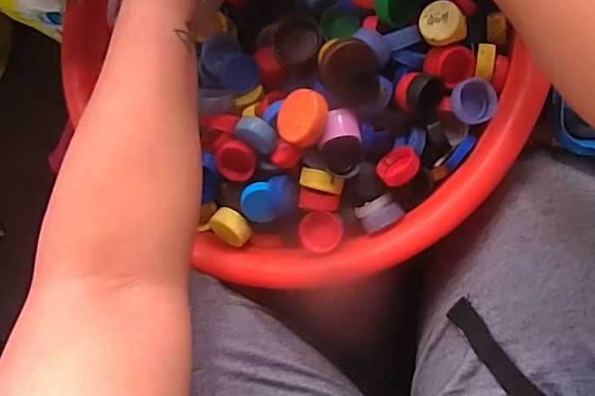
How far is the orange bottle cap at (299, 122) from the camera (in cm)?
33.9
